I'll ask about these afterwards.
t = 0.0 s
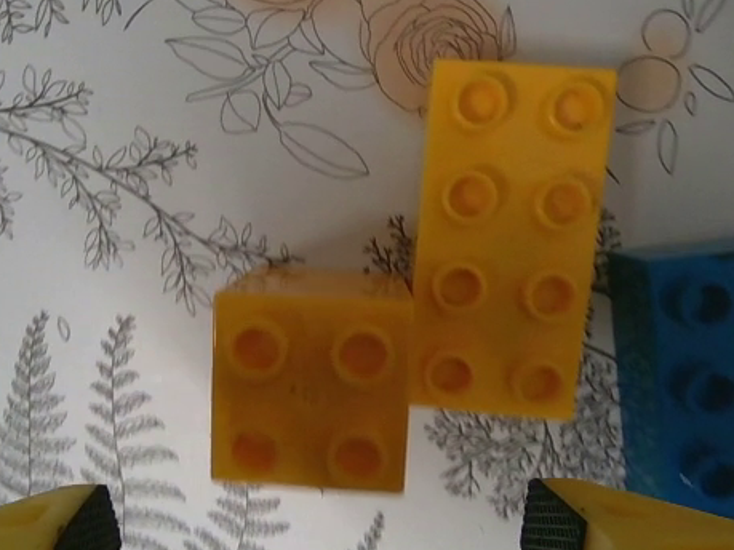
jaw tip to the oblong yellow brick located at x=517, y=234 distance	58 millimeters
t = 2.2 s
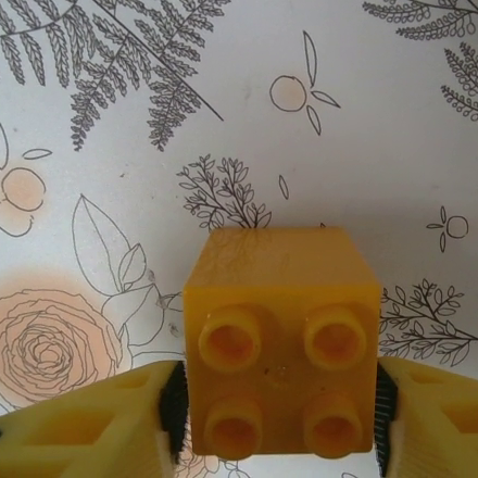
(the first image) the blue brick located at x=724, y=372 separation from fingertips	76 millimeters
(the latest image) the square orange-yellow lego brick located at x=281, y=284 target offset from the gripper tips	right: 0 millimeters, then up: 29 millimeters, then back: 6 millimeters
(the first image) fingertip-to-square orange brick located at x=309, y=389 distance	18 millimeters
